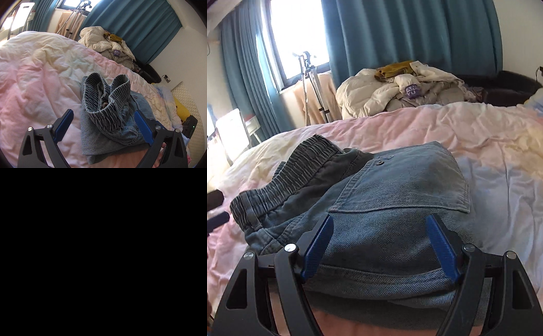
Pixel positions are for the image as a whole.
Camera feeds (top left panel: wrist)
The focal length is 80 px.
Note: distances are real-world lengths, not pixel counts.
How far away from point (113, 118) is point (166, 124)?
0.742m

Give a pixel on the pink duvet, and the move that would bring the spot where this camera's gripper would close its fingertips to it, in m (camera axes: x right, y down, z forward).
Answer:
(38, 77), offset (-0.183, -0.065, 0.038)

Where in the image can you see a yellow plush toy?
[181,110]

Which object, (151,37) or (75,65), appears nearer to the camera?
(75,65)

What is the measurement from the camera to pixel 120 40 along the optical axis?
938 millimetres

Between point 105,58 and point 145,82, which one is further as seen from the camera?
point 145,82

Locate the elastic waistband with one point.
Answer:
[106, 94]

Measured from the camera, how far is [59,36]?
0.311 meters

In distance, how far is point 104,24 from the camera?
39.68 inches

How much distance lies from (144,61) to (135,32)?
779mm

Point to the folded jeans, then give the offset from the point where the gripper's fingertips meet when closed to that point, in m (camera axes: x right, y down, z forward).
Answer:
[111,129], offset (0.014, 0.038, -0.004)

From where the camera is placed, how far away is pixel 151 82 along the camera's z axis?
1121mm

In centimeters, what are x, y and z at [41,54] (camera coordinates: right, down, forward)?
(-22.5, -12.1, 20.2)

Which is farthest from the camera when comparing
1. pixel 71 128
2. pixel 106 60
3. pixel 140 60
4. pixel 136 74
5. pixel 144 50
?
pixel 140 60

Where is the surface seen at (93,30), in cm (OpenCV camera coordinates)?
(-12.5, -74.1, 80.5)

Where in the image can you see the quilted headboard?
[187, 95]

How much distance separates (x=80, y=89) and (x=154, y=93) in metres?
0.703

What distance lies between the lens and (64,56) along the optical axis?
0.281 m

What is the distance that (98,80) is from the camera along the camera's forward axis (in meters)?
0.231

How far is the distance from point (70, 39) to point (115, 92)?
15.79 inches

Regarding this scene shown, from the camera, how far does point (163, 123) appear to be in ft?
1.597

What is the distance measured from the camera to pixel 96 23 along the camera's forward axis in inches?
37.90
